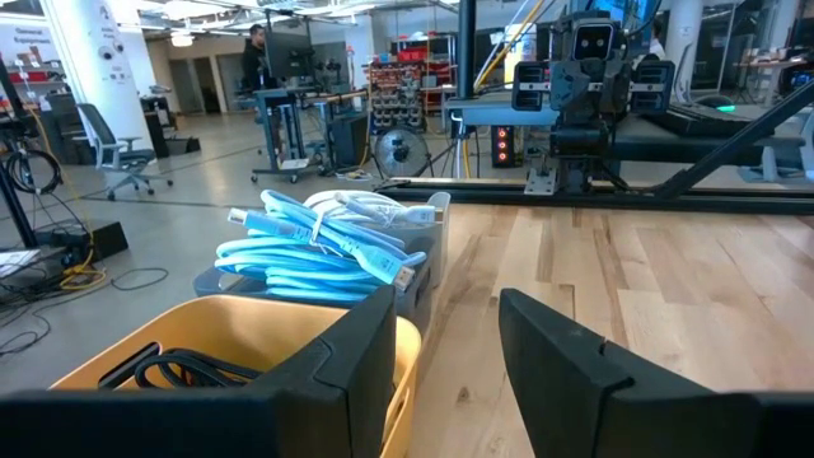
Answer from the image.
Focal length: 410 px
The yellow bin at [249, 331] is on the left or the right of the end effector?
left
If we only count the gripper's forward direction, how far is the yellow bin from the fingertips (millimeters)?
approx. 191 mm
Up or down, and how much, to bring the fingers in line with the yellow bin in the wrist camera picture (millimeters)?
135 mm down
